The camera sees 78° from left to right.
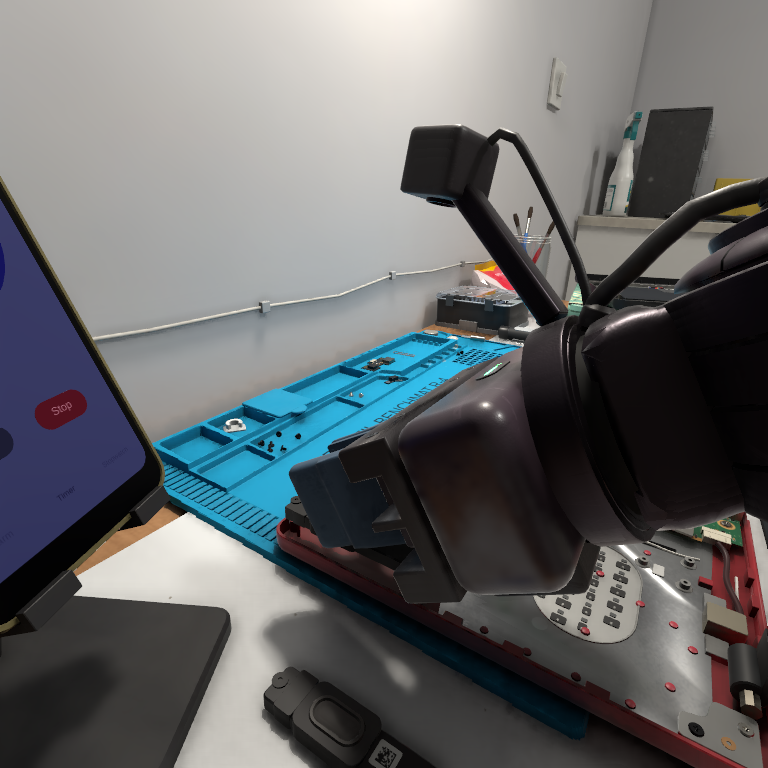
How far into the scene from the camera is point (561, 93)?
96.4 cm

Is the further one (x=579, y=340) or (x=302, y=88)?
(x=302, y=88)

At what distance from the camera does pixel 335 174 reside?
469 mm

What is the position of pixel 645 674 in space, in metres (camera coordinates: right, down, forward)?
(0.098, 0.109, 0.177)

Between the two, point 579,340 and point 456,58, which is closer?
point 579,340

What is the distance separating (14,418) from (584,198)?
1592mm

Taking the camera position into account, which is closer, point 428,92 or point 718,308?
point 718,308

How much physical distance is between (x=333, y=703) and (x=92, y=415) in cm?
12.9

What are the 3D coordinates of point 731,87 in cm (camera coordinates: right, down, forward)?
(117.1, -99.9, 159.0)

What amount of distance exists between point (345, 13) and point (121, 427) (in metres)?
0.44

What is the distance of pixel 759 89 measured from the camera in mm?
1555

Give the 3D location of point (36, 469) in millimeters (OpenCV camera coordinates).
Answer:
(-102, 25, 139)

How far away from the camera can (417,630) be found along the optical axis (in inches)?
7.75

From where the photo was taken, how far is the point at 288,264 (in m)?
0.44

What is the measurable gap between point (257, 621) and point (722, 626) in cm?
19.2

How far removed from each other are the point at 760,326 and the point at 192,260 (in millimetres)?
351

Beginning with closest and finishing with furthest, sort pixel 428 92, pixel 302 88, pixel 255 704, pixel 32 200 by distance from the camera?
pixel 255 704, pixel 32 200, pixel 302 88, pixel 428 92

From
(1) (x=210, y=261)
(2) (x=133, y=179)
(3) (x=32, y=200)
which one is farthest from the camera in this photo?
(1) (x=210, y=261)

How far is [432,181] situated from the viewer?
0.16 meters

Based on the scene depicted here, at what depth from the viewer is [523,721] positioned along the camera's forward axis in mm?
167

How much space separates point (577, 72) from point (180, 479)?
1.24m

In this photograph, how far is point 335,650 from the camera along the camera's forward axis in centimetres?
19.1

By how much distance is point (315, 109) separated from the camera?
427 millimetres
